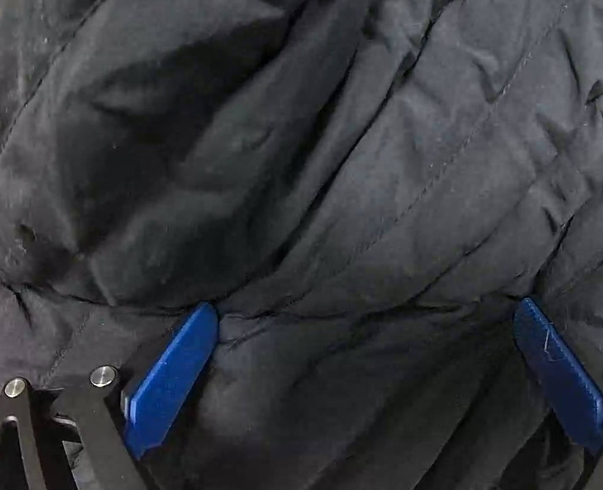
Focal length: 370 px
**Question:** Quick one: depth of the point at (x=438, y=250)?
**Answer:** 11.1 centimetres

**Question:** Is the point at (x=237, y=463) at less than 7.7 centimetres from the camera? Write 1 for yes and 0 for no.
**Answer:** 0

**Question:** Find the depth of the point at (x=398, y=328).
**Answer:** 12.2 centimetres

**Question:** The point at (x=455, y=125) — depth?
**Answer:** 10.5 centimetres

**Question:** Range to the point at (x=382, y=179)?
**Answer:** 10.9 centimetres

